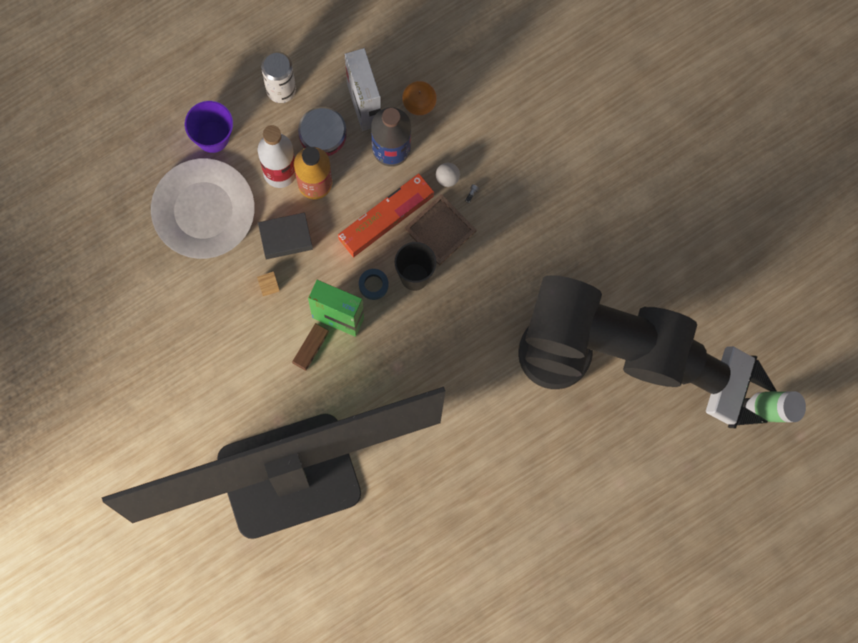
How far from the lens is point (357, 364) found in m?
3.374

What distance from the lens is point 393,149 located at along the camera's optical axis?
3343 millimetres

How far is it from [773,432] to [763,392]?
0.106 meters

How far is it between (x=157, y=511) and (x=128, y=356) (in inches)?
12.56

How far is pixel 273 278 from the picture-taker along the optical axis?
337.1 cm

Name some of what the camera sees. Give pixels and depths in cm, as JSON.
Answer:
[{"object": "box", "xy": [336, 308], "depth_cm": 322.2}, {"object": "ball", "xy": [447, 174], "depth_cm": 340.1}]

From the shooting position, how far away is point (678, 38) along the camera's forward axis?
11.492 feet

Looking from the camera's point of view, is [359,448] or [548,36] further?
[548,36]

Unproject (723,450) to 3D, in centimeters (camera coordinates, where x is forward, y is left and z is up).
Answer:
(335.5, -51.2, -22.4)

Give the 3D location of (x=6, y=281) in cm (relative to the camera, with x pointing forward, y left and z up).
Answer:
(339.3, 74.1, 7.0)

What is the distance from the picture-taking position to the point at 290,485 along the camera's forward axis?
321.5 centimetres

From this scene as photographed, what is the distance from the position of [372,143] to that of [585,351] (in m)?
0.607

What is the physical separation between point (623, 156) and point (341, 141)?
0.505 metres

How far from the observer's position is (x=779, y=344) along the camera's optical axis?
11.135 ft

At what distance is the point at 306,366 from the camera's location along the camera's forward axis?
3354mm

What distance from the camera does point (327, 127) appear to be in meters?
3.422
